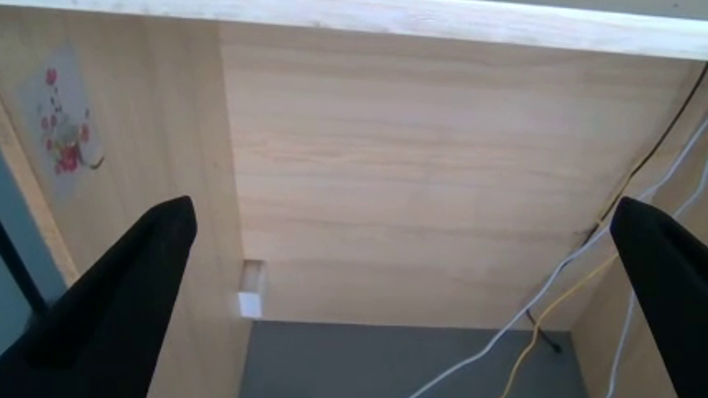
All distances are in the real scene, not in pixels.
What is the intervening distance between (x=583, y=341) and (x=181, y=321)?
0.864 meters

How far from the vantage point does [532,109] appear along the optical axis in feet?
2.675

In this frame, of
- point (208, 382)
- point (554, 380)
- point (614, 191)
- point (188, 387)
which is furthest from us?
point (554, 380)

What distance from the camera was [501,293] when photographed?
1.111 metres

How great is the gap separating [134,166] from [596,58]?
2.032ft

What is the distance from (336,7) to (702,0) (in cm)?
16.8

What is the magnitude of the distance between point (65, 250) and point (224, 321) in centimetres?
54.1

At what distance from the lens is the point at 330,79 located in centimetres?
77.3

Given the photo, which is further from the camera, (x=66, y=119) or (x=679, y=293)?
(x=66, y=119)

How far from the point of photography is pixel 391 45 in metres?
0.743

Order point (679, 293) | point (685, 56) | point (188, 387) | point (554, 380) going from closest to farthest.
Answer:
point (679, 293) < point (685, 56) < point (188, 387) < point (554, 380)

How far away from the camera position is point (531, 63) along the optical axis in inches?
30.09

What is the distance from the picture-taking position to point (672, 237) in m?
0.113

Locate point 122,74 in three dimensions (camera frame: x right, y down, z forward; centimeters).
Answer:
(-17.8, -9.4, 43.6)

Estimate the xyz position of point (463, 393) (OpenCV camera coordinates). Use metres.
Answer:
(0.222, 0.398, 1.080)

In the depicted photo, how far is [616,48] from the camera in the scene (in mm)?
257

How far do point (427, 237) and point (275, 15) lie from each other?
77.8 centimetres

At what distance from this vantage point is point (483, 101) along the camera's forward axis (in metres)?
0.803

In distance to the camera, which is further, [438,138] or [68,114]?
[438,138]

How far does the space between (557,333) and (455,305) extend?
252 millimetres

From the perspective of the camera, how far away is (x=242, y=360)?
106.6 centimetres

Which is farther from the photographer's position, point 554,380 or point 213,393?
point 554,380

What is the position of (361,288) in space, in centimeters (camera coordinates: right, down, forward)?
(1.5, 18.5, 109.4)
